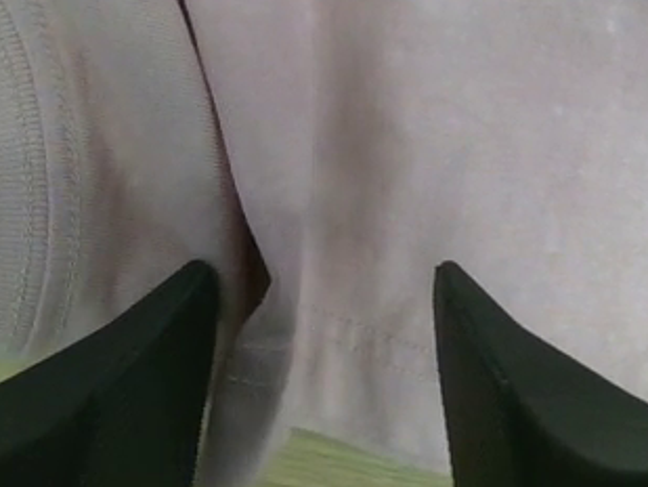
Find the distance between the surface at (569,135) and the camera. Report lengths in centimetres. It's about 18.0 cm away.
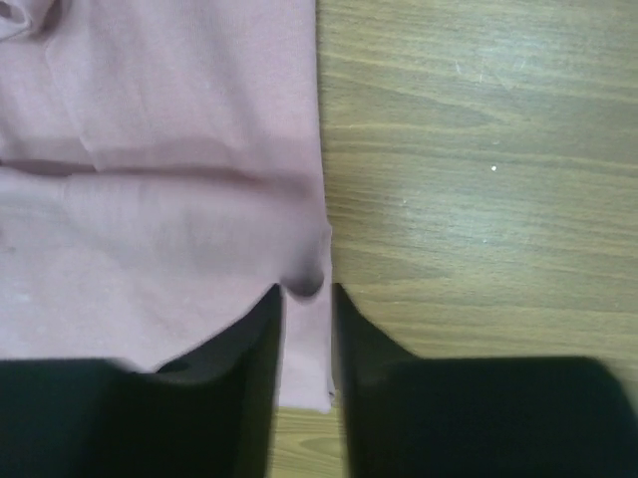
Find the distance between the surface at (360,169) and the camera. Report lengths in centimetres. It's about 17.1 cm away.
